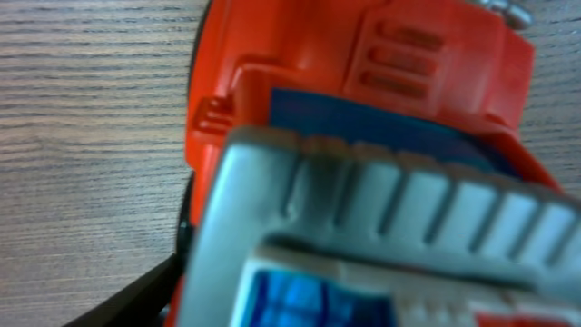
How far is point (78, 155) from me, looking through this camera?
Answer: Roughly 4 inches
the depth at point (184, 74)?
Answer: Roughly 3 inches
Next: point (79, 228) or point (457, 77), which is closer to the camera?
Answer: Point (457, 77)
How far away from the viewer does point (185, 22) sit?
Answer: Roughly 3 inches
